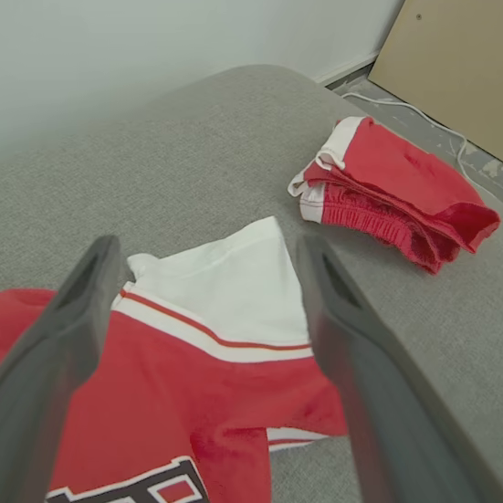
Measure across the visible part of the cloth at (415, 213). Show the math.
Real size ≈ 13.9 cm
Opposite edges: (316, 155), (476, 250)
Size in the image = √((476 − 316)² + (250 − 155)²) = 186 px
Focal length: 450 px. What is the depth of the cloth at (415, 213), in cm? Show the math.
Depth = focal length × real size / size in the image = 450 × 13.9 / 186 = 33.6 cm
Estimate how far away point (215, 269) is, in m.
0.310
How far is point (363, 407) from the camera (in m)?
0.067
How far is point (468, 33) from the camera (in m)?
1.047
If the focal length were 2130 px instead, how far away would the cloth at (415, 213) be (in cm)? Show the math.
Depth = focal length × real size / size in the image = 2130 × 13.9 / 186 = 159.2 cm
